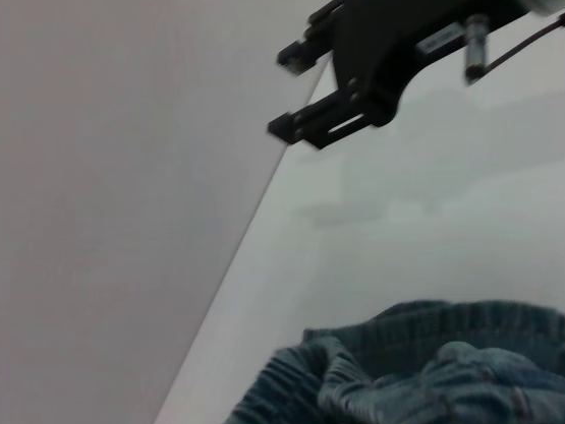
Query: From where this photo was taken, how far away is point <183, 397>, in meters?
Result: 0.457 meters
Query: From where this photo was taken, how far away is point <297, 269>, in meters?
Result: 0.474 meters
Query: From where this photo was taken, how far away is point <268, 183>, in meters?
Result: 0.525 meters
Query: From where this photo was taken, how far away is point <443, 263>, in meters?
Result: 0.419 meters
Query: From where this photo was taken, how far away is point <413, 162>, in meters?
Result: 0.480 meters
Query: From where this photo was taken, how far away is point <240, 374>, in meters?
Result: 0.445 meters
